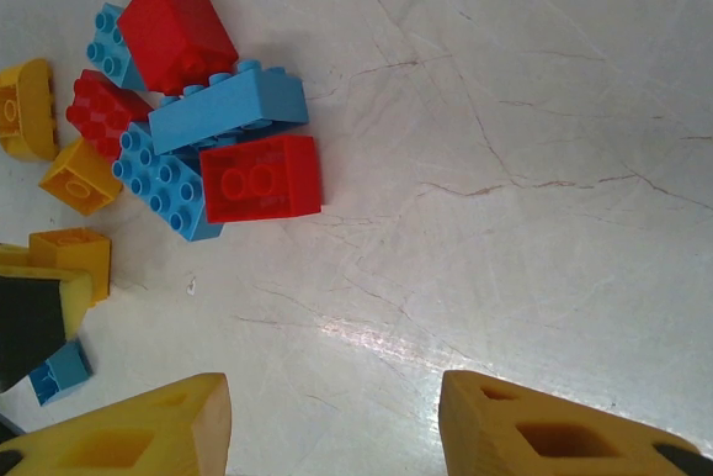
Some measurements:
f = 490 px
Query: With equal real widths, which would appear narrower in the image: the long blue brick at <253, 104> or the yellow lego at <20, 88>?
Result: the yellow lego
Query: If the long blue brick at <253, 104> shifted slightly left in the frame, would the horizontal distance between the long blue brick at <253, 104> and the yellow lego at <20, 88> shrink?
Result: yes
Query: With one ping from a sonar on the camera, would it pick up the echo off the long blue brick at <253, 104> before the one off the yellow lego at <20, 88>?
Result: yes
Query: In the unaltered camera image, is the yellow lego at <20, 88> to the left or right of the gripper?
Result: left
